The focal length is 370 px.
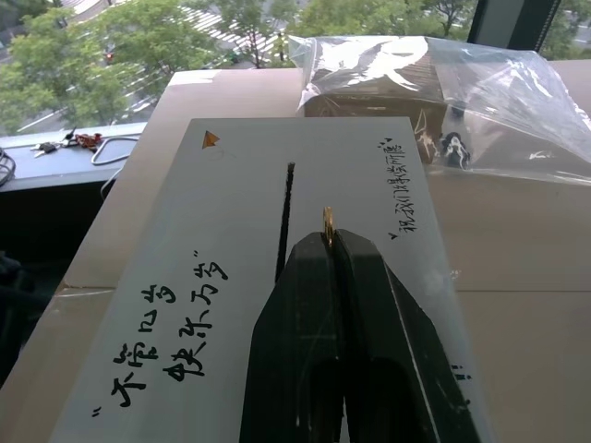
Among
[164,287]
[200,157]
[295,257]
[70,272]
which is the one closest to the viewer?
[295,257]

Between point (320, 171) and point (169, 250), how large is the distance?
6.3cm

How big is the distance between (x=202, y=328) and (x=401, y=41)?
1.244 ft

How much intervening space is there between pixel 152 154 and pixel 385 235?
1.182ft

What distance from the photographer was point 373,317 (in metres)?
0.062

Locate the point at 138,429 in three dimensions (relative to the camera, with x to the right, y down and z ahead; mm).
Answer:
(-36, 47, 80)

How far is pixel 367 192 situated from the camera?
0.131 m

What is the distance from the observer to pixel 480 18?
0.760m

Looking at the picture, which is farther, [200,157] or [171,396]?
[200,157]

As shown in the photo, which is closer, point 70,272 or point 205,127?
point 205,127

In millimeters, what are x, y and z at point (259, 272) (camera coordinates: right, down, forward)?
(-11, 15, 110)

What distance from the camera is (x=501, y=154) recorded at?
0.357 metres

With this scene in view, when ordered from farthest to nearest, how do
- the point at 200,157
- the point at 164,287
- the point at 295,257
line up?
the point at 200,157 > the point at 164,287 > the point at 295,257

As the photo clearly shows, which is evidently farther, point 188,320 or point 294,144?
point 294,144

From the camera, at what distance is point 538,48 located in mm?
683

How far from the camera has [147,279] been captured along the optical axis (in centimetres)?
10.9

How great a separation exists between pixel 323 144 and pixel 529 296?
21.5cm

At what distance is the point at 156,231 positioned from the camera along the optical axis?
123mm

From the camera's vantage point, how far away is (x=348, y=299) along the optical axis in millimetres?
68

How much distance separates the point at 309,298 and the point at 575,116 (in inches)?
18.26

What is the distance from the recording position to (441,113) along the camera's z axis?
329mm

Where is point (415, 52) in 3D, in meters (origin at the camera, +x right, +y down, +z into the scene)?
(0.119, -0.173, 0.358)

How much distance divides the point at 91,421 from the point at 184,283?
4.1 cm
